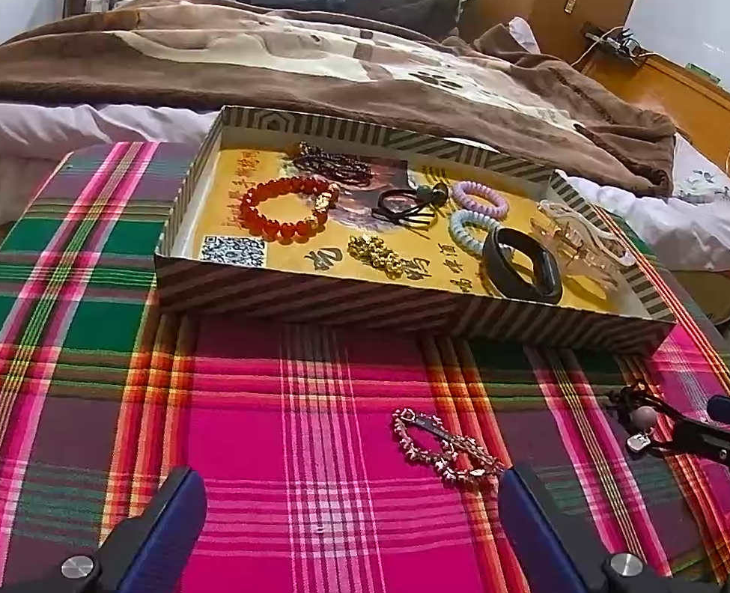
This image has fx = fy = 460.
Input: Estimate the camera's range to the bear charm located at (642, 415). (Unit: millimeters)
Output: The bear charm located at (642, 415) sits about 228 millimeters away.
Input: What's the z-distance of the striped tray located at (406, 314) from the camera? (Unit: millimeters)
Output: 229 millimeters, roughly.
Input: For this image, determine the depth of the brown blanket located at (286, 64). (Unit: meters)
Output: 0.819 meters or so.
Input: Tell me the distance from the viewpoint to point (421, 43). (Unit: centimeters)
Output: I'd say 172.6 centimeters.
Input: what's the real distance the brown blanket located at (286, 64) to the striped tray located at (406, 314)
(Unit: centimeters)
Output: Looks like 77.5 centimeters.
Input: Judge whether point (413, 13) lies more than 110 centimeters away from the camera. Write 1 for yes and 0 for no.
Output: 1
